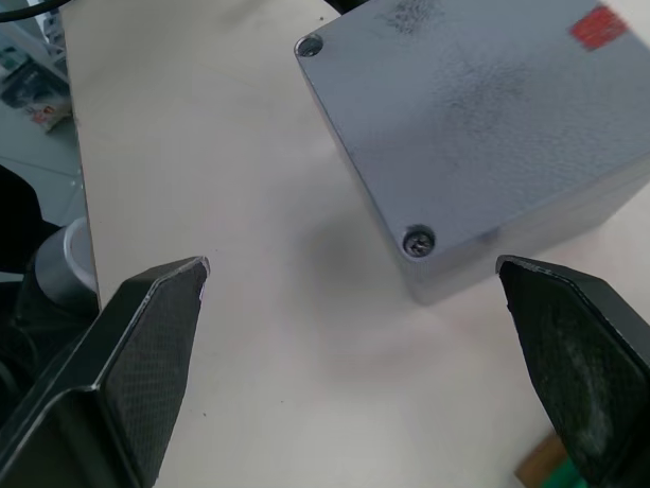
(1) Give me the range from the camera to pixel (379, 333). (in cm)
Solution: About 15.0 centimeters
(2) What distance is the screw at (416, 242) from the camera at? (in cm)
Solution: About 10.1 centimeters
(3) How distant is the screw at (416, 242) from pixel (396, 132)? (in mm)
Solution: About 31 millimeters
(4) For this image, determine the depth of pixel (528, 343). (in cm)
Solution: About 8.7 centimeters
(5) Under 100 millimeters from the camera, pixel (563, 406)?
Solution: Yes
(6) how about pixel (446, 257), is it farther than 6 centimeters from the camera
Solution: Yes
